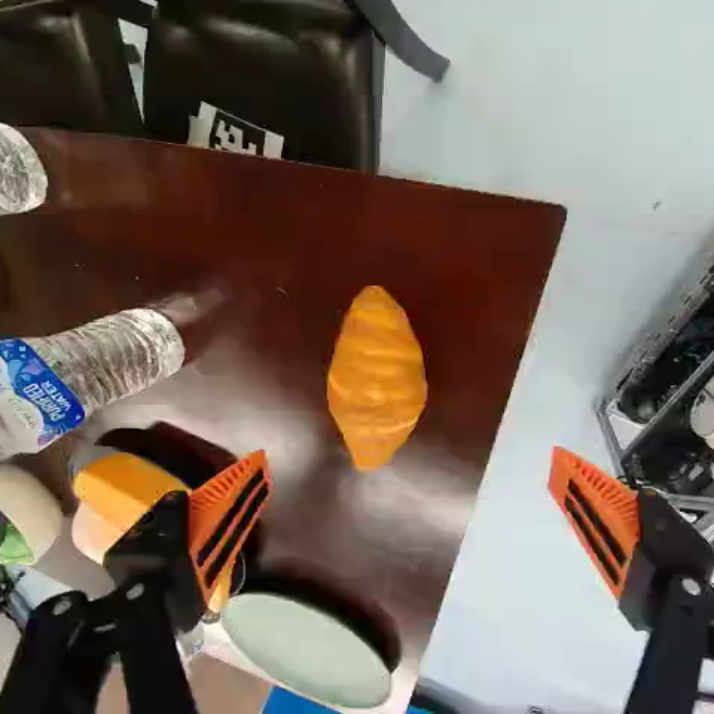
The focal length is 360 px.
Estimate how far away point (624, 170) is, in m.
0.781
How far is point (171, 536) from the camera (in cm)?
11.5
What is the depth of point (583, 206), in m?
0.828
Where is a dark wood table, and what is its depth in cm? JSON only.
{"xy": [484, 267], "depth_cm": 22.0}
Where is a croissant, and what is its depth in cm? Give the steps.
Pixel: (375, 378)
Edge pixels: (326, 378), (424, 378)
Size in the image = 424 - 326 = 98 px
True size: about 6.6 cm
Distance from the camera = focal length * true size / size in the image = 360 * 6.6 / 98 = 24.2 cm
